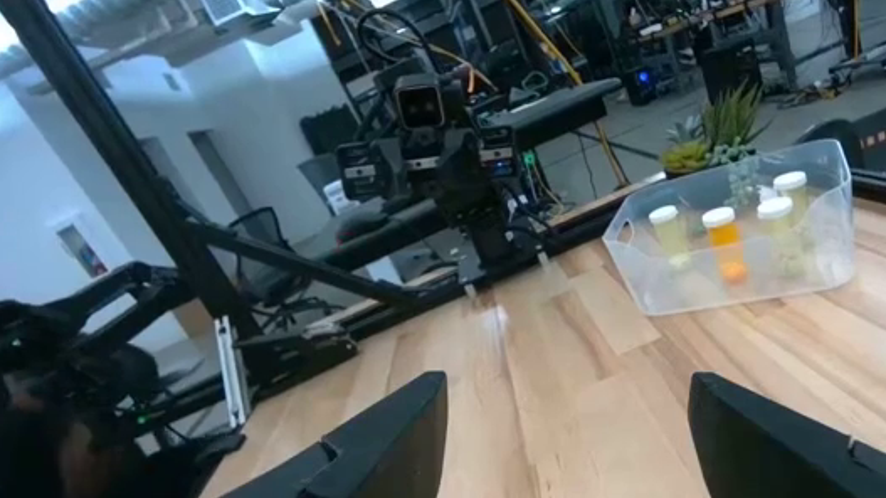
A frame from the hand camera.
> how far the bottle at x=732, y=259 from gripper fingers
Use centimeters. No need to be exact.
36 centimeters.
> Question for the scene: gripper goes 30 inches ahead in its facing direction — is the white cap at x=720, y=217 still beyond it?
No.
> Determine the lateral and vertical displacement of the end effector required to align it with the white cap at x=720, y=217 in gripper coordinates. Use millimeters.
158 millimeters right and 45 millimeters down.
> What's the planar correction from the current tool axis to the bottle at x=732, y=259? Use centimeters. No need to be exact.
15 centimeters right and 7 centimeters down.
